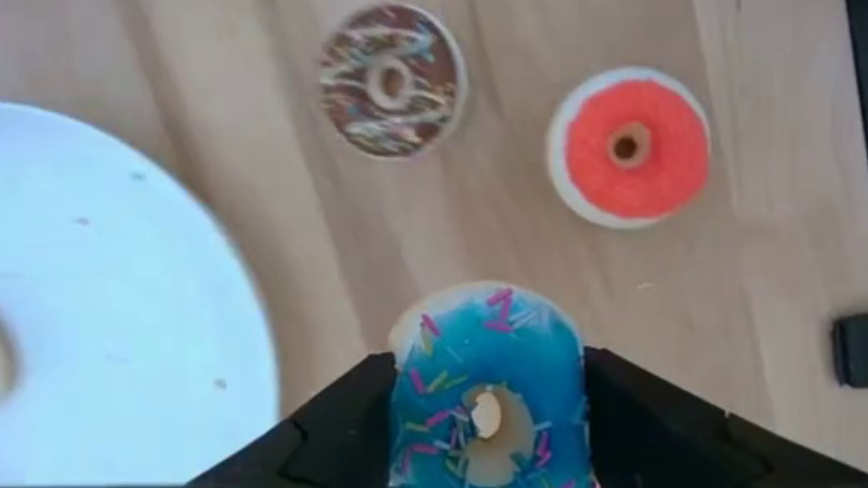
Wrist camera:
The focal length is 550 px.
<question>Which way, left or right, should the white plate at pixel (49,230) be pushed, as seen from the camera, to bring it to the middle of the picture?</question>
<answer>right</answer>
<question>Which image direction, right or left, takes a centred tool away from the white plate at pixel (49,230)?</question>
<answer>right</answer>
